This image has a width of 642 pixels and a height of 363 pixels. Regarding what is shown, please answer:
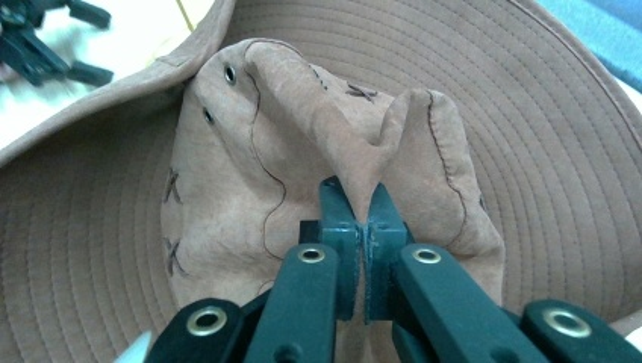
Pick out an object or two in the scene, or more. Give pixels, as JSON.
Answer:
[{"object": "crown", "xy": [356, 168]}]

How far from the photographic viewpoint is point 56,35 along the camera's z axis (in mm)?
409

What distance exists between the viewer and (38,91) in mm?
391

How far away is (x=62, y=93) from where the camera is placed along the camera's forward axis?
1.277 feet

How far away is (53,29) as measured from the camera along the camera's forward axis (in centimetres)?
41.0

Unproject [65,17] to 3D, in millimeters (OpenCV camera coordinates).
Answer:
(-327, -211, 419)

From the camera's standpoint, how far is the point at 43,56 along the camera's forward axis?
33.5 centimetres

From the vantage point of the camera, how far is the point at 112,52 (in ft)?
1.343

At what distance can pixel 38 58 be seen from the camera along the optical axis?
33.6 cm

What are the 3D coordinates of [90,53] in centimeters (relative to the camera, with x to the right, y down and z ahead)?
(-28.7, -15.9, 40.6)

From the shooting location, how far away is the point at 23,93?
1.281 feet
